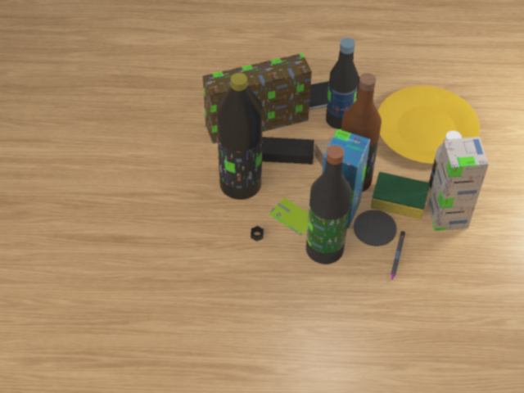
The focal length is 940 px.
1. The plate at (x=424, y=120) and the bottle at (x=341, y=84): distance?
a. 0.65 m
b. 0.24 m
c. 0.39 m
b. 0.24 m
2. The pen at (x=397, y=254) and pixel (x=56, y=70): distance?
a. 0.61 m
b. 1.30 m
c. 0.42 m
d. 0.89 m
d. 0.89 m
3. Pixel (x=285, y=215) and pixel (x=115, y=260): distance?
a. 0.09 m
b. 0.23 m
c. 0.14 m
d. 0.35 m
d. 0.35 m
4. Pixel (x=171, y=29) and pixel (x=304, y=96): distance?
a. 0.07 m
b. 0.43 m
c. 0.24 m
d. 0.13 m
b. 0.43 m
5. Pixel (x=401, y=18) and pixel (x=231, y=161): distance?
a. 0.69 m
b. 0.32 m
a. 0.69 m
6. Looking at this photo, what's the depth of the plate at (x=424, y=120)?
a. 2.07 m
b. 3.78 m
a. 2.07 m
